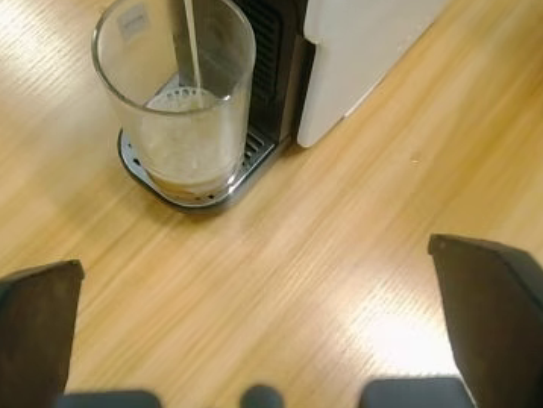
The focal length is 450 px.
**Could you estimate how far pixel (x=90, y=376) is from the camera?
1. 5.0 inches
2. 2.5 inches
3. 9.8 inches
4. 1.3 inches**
3

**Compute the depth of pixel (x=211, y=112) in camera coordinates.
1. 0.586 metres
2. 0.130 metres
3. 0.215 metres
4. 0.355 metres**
3

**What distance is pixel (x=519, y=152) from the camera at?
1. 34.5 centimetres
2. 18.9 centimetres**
1

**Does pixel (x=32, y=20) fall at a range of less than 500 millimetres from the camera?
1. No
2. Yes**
2

